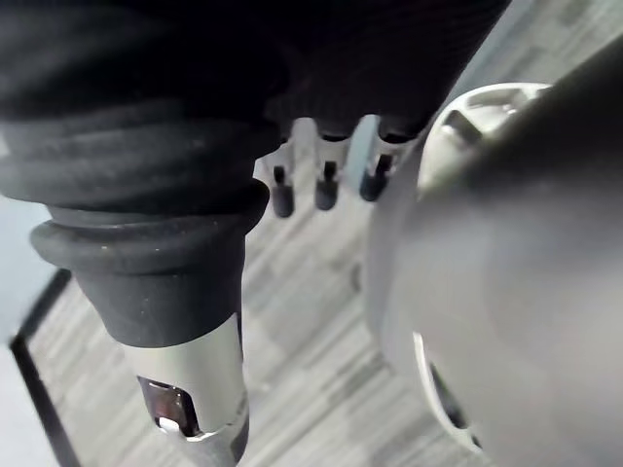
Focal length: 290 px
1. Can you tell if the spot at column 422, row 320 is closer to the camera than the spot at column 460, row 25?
nope
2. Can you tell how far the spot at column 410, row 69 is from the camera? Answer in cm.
7.2 centimetres
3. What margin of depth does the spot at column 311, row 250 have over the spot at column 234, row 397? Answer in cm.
53.2 centimetres
